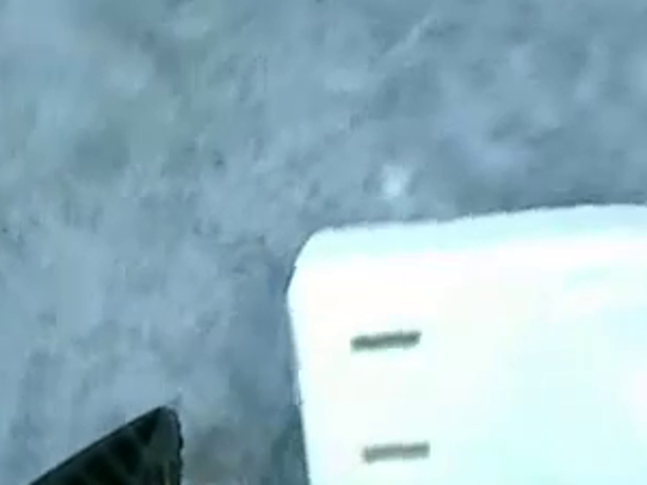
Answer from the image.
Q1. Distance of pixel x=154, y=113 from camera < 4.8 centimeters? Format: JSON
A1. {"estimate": false}

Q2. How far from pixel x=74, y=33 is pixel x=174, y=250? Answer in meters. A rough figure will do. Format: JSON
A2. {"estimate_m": 0.03}

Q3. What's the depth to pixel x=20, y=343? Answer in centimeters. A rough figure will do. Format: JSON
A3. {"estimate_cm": 13}

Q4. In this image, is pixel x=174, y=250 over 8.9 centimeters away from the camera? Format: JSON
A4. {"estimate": true}

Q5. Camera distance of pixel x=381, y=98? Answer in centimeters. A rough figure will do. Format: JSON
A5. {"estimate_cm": 11}

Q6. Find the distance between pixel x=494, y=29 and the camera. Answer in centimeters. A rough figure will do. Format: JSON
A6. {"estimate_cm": 11}

